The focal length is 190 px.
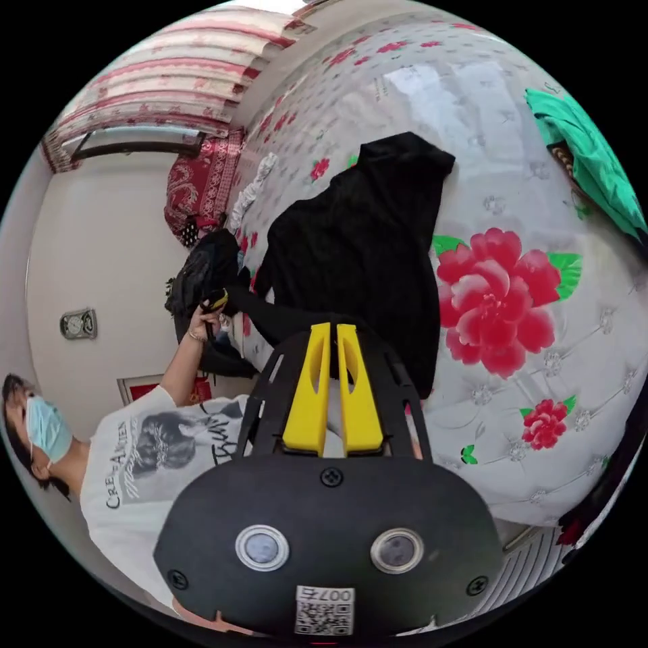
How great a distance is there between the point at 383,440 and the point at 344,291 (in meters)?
0.327

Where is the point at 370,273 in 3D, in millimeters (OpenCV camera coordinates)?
(81, -102, 321)

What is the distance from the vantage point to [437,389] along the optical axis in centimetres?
25.7

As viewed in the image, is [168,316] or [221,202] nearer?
[221,202]

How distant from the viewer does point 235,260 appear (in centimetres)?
87.1

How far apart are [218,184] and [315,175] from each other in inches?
56.38

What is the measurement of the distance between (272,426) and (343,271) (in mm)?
343

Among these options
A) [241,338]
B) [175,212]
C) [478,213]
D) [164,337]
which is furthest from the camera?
[164,337]

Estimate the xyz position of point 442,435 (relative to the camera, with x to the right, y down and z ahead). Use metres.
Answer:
(0.190, 0.169, 0.243)

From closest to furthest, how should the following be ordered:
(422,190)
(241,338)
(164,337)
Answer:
(422,190) < (241,338) < (164,337)

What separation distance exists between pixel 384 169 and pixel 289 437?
0.421 metres

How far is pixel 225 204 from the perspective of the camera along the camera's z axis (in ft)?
4.252

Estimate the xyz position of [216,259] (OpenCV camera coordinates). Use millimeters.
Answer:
(-555, -363, 840)

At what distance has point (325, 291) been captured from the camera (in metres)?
0.402

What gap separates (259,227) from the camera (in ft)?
2.393

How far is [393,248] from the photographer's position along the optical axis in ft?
0.948

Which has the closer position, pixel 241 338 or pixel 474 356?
pixel 474 356

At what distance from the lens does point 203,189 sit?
1148 mm

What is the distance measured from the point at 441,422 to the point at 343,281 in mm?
308

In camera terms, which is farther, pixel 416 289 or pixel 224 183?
pixel 224 183

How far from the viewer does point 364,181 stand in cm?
30.7

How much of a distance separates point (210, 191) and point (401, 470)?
195.7 cm

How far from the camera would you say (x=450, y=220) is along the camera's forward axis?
22.4cm
